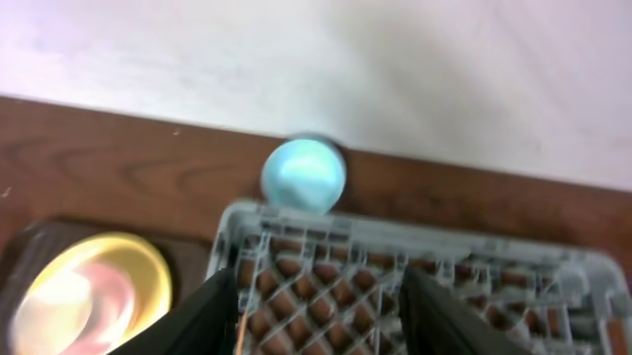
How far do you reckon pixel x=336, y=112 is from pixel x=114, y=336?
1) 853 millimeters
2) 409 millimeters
2) 409 millimeters
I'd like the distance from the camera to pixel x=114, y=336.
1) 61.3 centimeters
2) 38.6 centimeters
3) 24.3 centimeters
2) 38.6 centimeters
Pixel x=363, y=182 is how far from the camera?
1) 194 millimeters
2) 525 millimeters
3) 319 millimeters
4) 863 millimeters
2) 525 millimeters
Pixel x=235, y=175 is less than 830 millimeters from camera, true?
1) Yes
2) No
1) Yes
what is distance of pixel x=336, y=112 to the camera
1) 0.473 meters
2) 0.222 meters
1) 0.473 meters
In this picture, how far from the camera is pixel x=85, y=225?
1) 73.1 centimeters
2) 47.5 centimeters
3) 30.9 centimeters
2) 47.5 centimeters
